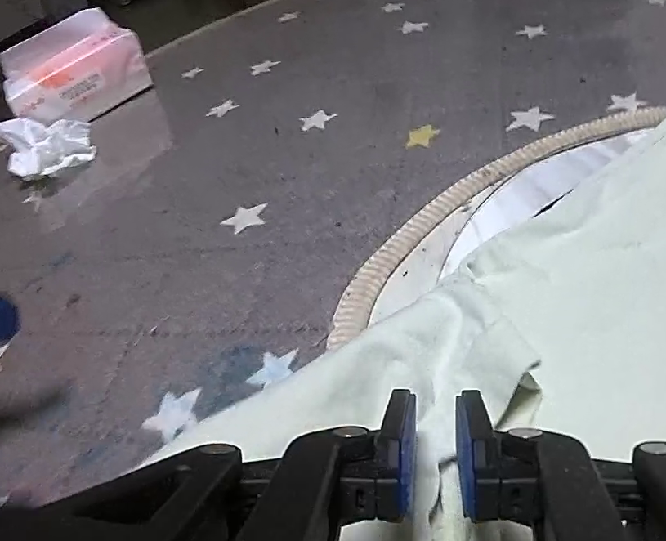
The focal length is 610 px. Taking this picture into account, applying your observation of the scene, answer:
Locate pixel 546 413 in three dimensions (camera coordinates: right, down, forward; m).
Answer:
(0.066, 0.046, 0.179)

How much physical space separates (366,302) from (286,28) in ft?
1.24

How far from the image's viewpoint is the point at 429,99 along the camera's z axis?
0.36 meters

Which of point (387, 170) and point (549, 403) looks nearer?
point (549, 403)

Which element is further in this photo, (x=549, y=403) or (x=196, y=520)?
(x=549, y=403)

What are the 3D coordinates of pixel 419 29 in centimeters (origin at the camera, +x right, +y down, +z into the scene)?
(6.5, -19.2, 45.2)

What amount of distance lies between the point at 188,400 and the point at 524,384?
0.12 meters

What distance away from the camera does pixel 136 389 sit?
0.23m

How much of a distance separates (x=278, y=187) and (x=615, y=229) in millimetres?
172

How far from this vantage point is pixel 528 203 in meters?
0.27

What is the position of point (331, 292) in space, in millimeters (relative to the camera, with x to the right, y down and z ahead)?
(-1, 9, 250)

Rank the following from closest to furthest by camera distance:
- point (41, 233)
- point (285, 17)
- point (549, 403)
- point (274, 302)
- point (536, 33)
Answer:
point (549, 403) < point (274, 302) < point (41, 233) < point (536, 33) < point (285, 17)

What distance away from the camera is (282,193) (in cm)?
31.4

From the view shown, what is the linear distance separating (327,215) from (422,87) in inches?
5.28

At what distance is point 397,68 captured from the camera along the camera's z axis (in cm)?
40.2

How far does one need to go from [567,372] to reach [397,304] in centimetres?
7.4

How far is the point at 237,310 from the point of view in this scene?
255 millimetres

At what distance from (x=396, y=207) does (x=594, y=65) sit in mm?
183

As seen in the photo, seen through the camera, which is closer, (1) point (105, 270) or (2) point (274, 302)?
(2) point (274, 302)

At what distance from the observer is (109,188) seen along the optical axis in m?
0.37

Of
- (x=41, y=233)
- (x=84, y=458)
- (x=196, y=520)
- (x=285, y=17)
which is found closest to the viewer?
(x=196, y=520)

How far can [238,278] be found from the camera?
271 mm

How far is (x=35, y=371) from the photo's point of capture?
0.848ft
